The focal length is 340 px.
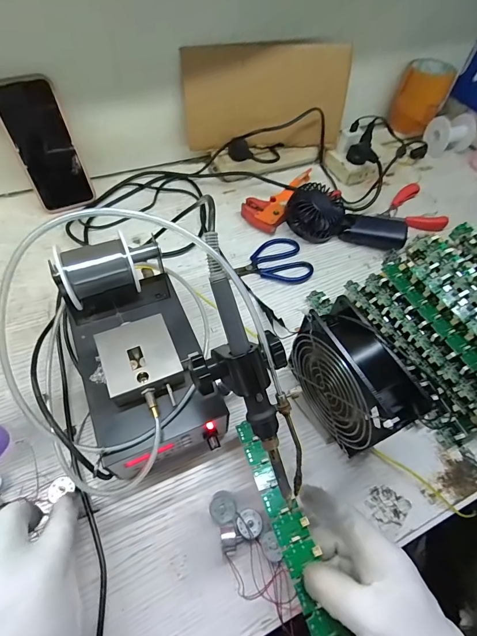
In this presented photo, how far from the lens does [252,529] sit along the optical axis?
303mm

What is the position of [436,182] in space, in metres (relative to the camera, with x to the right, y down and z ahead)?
(0.353, -0.240, 0.606)

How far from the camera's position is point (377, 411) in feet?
0.84

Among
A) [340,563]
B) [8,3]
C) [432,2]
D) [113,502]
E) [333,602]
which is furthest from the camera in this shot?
[432,2]

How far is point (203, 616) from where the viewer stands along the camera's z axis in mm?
279

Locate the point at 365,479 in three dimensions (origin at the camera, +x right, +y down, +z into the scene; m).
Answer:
(0.128, 0.163, 0.343)

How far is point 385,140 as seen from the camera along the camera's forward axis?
23.52 inches

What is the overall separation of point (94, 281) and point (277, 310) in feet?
0.76

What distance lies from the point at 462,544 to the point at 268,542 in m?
0.92

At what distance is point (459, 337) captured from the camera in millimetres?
378

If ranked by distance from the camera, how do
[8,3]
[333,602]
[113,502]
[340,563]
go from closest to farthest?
[333,602] → [340,563] → [113,502] → [8,3]

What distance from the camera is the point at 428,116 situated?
0.61 meters

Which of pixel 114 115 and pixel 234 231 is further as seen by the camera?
pixel 114 115

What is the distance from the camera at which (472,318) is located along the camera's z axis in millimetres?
369

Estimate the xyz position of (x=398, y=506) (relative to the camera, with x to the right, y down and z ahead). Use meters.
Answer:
(0.156, 0.184, 0.331)

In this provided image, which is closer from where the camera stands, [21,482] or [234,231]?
[21,482]

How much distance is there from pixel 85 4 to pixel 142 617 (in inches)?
31.20

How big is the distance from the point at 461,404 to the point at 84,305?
40.9cm

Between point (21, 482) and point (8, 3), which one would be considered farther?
point (8, 3)

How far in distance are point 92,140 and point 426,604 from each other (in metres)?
0.73

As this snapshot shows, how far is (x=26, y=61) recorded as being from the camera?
0.53 m

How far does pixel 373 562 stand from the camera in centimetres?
25.5

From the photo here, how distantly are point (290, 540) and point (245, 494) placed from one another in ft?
0.20
